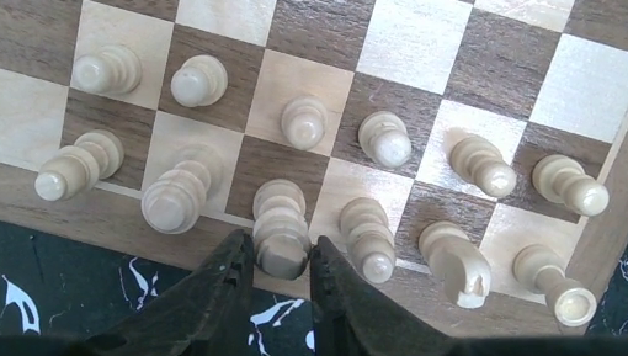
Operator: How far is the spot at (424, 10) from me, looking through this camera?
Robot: 173 millimeters
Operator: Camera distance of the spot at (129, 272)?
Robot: 221 millimeters
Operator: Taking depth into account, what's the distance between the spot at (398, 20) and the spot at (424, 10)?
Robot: 9 millimeters
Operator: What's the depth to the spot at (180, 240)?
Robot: 192 millimeters
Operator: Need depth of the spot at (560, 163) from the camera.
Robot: 180 millimeters
